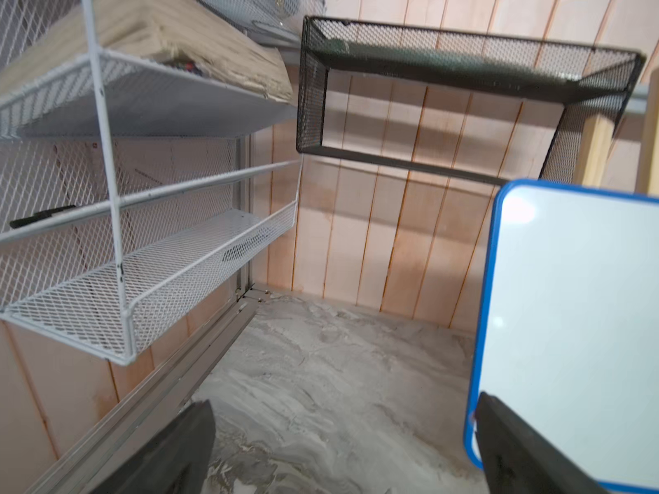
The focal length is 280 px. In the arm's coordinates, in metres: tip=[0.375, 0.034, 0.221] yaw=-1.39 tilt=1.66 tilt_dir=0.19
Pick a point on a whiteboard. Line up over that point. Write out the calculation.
Whiteboard: at (619, 320)
Spot straight below the gripper: below the image
Offset right in the image: about 0.184 m
Offset up in the image: about 0.084 m
Image right, in the arm's axes = (cos(yaw), sin(yaw)) = (cos(-1.39), sin(-1.39)) = (0.180, -0.984)
Image up, in the arm's axes = (-sin(yaw), cos(yaw)) = (0.984, 0.180)
Move = offset right * image right + offset up * image up = 0.184 * (0.180, -0.984) + 0.084 * (0.984, 0.180) = (0.116, -0.166) m
New position = tip + move = (0.375, 0.034) + (0.116, -0.166) = (0.491, -0.132) m
Distance to move = sqrt(0.116^2 + (-0.166)^2) = 0.203 m
Lined up before moving (within 0.02 m)? 0.203 >= 0.02, so no
